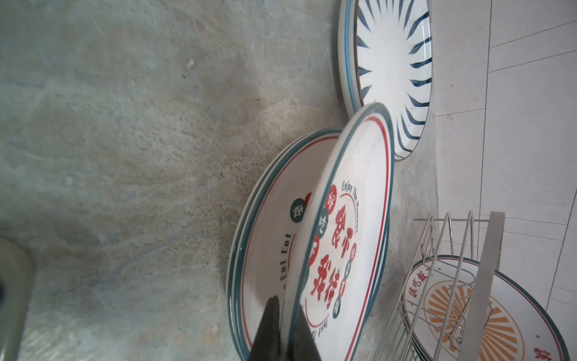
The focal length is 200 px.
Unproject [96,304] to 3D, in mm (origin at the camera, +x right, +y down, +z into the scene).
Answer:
(-88, 50, 96)

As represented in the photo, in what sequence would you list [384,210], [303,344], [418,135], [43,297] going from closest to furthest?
[303,344]
[43,297]
[384,210]
[418,135]

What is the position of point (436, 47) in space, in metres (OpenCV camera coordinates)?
(0.310, -0.267, 0.396)

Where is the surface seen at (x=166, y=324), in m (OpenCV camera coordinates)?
(-0.065, 0.071, 0.117)

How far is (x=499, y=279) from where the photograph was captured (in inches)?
12.24

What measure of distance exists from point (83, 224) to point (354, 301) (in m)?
0.22

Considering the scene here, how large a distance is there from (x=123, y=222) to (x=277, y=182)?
0.262ft

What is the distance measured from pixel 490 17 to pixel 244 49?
46.7 centimetres

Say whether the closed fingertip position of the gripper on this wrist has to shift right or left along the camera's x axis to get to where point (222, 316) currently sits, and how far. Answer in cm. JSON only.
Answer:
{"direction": "left", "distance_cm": 3.8}

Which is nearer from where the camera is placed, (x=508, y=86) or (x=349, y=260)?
(x=349, y=260)

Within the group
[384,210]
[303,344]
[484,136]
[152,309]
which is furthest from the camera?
[484,136]

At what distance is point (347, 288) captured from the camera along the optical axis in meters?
0.20

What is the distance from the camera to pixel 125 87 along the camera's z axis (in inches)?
3.78

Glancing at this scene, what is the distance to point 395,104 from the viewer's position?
0.25 m

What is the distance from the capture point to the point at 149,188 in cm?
10.6

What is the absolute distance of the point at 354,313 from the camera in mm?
203

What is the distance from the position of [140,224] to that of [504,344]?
450mm

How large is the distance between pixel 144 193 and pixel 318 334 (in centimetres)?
15.3

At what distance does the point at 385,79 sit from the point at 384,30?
0.146ft

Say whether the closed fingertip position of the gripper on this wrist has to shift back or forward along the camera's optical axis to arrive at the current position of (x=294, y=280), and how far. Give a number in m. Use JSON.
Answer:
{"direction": "back", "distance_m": 0.022}

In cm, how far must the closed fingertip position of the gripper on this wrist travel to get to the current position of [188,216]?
7.0

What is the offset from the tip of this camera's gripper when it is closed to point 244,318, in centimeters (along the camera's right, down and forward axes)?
(-1.9, 1.5, 1.9)

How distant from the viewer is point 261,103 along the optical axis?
145mm

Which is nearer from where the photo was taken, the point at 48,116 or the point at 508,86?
the point at 48,116

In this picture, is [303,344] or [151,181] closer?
[303,344]

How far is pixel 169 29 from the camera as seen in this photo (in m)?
0.11

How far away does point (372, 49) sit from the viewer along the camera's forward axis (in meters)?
0.20
